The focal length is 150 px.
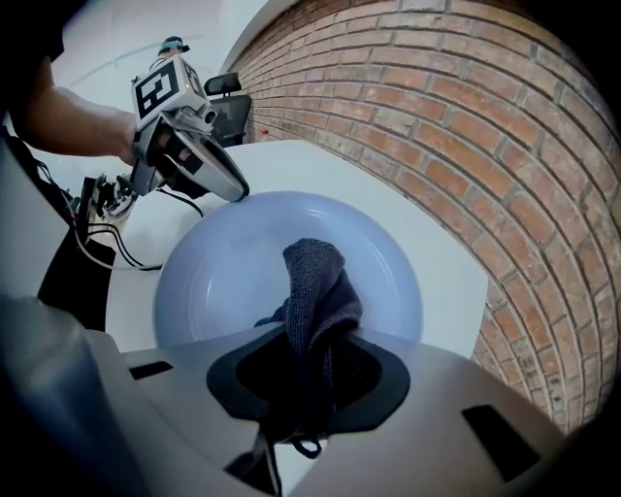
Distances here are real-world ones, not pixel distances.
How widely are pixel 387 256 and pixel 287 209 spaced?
139mm

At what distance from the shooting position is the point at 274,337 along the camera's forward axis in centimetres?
7.6

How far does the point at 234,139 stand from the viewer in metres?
0.725

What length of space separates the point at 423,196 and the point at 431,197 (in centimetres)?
1.9

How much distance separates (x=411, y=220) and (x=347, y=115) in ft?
1.222

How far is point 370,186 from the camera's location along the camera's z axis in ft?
1.100

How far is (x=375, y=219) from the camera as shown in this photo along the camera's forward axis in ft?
0.833

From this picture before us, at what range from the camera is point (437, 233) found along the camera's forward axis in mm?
256

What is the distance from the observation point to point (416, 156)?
0.855 feet

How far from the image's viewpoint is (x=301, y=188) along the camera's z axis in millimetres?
288

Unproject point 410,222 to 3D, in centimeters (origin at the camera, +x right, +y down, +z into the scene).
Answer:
(20.6, -5.5, 26.4)

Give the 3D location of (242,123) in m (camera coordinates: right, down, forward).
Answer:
(-0.515, -0.947, 0.845)

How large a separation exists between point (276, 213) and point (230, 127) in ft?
4.063

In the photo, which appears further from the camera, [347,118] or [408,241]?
[347,118]

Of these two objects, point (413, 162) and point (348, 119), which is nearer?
point (413, 162)

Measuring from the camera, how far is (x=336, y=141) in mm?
433

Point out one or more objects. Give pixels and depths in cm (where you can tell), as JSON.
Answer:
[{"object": "plate", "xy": [229, 272]}, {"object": "cloth", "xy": [315, 277], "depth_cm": 9.4}]

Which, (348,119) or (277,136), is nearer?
(348,119)
